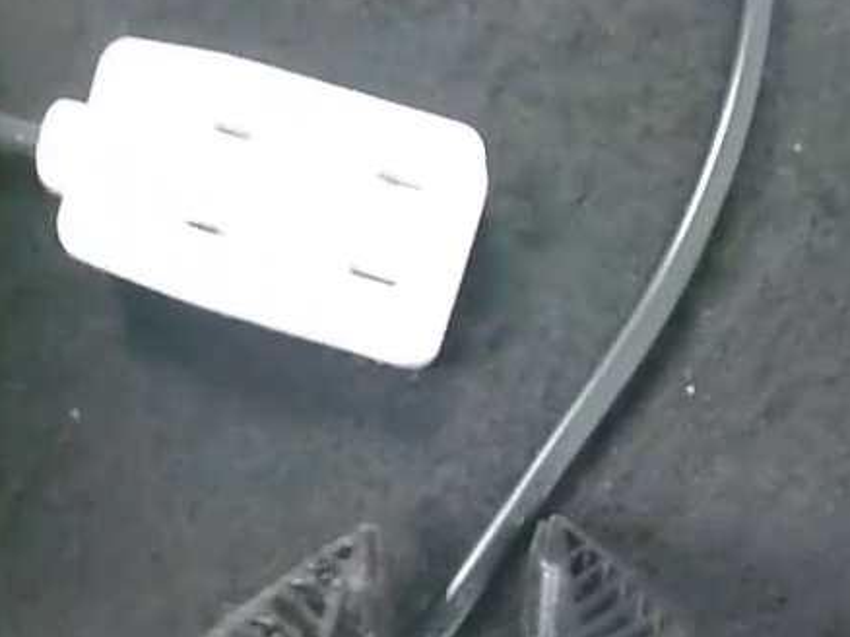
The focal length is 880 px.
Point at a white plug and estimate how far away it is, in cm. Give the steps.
Position in the image: (280, 201)
Edges: (41, 129), (467, 255)
Size in the image = √((467 - 41)² + (255 - 129)²) = 444 px
Real size ≈ 5.3 cm
Depth = focal length × real size / size in the image = 880 × 5.3 / 444 = 10.5 cm
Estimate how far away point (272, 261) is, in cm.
10.1
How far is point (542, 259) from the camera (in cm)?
12.5
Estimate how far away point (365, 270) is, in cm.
10.1
